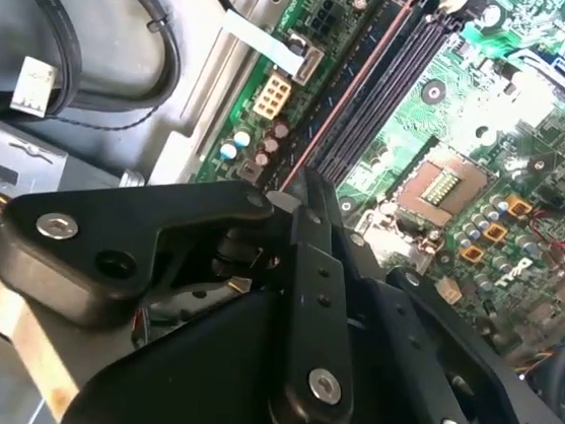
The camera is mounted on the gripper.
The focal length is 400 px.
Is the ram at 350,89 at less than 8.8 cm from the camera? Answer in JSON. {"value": false}
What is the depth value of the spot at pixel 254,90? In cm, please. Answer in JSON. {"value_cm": 19.2}
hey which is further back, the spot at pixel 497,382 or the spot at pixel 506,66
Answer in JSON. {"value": "spot at pixel 506,66"}
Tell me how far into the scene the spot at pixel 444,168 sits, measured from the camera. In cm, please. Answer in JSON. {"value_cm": 20.9}
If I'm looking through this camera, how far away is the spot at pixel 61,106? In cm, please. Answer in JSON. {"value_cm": 18.6}
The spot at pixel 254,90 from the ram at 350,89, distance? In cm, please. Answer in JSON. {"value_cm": 5.5}
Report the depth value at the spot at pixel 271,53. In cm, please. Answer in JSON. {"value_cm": 16.5}
